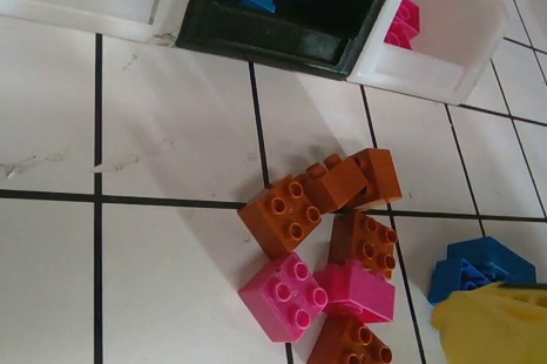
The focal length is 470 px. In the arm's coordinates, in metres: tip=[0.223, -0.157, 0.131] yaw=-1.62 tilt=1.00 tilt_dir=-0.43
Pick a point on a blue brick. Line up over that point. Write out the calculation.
Blue brick: at (473, 273)
Where the gripper would land: (62, 337)
Error right in the image ≈ 0.246 m
Error up in the image ≈ 0.041 m
Image right, in the arm's axes = (cos(yaw), sin(yaw)) = (cos(-1.62), sin(-1.62)) = (-0.049, -0.999)
Image up, in the arm's axes = (-sin(yaw), cos(yaw)) = (0.999, -0.049)
Move = error right × image right + error up × image up = 0.246 × (-0.049, -0.999) + 0.041 × (0.999, -0.049) = (0.029, -0.248) m
Goal = tip + move = (0.223, -0.157) + (0.029, -0.248) = (0.252, -0.405) m
Distance to move = √(0.029² + (-0.248)²) = 0.250 m
Lined up before moving (within 0.02 m)? 0.250 ≥ 0.02, so no
